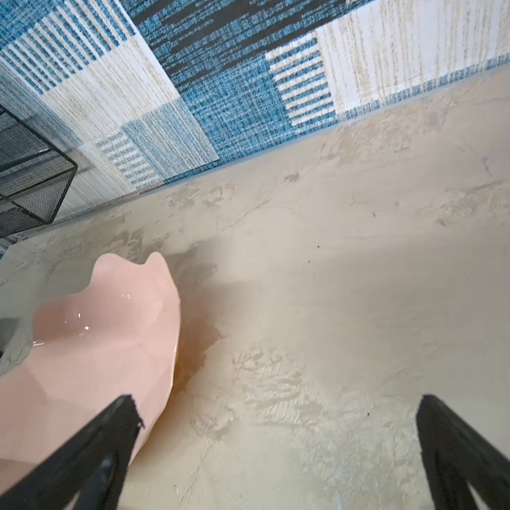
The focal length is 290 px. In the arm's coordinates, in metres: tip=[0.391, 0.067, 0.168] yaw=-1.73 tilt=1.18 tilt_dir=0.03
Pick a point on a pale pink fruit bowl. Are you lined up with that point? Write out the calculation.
Pale pink fruit bowl: at (104, 332)
Where the gripper would land if lowered straight down: (362, 457)
Gap right in the image ≈ -0.285 m
Gap up in the image ≈ 0.131 m
Image right, in the arm's axes = (cos(yaw), sin(yaw)) = (cos(-1.73), sin(-1.73)) = (-0.159, -0.987)
Image up, in the arm's axes = (-sin(yaw), cos(yaw)) = (0.987, -0.159)
Move = gap right · image right + gap up · image up = -0.285 · (-0.159, -0.987) + 0.131 · (0.987, -0.159) = (0.175, 0.260) m
Target = tip + move = (0.391, 0.067) + (0.175, 0.260) = (0.566, 0.327) m
Length of the move = √(0.175² + 0.260²) = 0.313 m
Lined up (within 0.02 m)? 0.313 ≥ 0.02, so no
